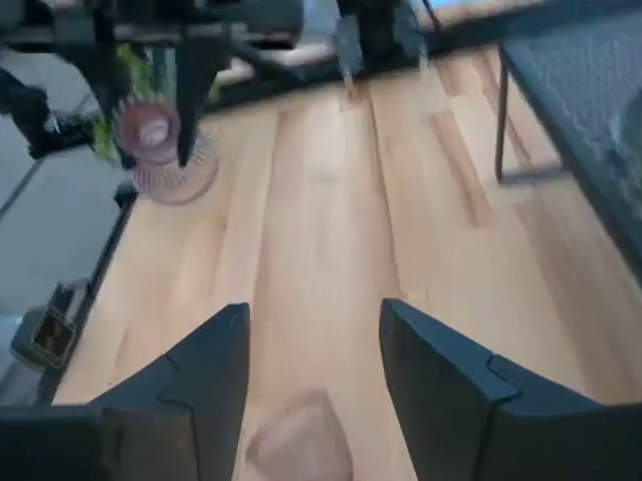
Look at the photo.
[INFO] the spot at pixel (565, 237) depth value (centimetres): 39.3
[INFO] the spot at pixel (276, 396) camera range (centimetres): 34.9
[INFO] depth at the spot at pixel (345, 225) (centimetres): 46.1
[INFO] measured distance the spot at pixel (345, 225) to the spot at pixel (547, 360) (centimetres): 21.8
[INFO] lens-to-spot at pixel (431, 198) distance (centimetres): 45.9
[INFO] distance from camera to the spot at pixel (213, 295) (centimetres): 43.6
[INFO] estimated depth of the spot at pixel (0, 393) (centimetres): 74.9
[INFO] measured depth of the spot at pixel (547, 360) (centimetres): 32.5
